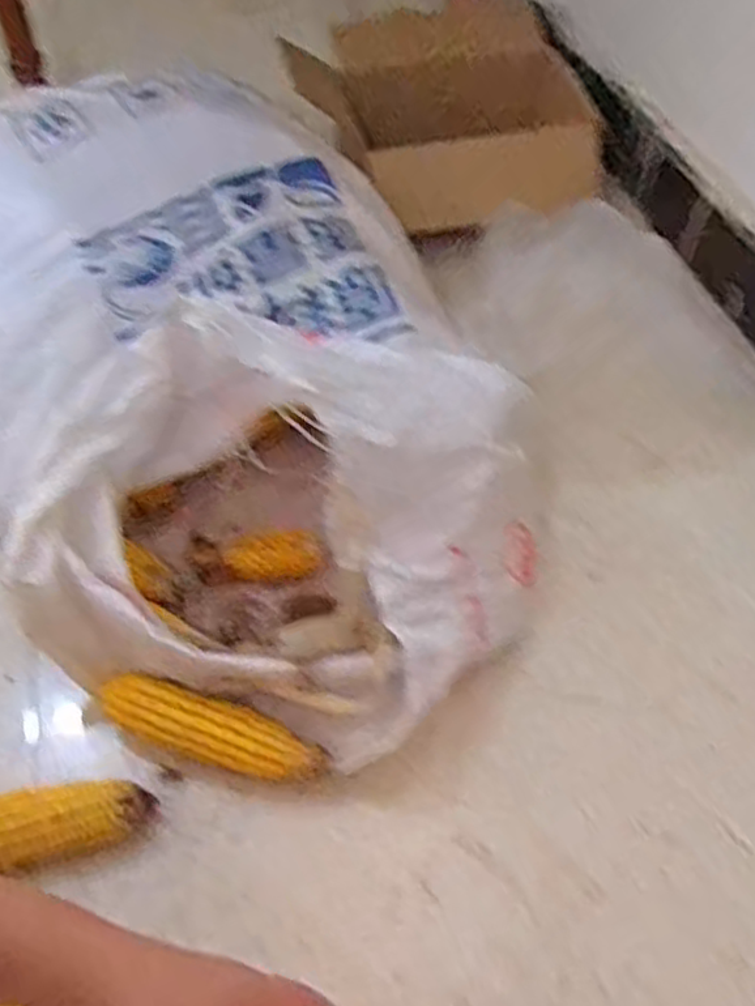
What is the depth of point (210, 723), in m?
0.657
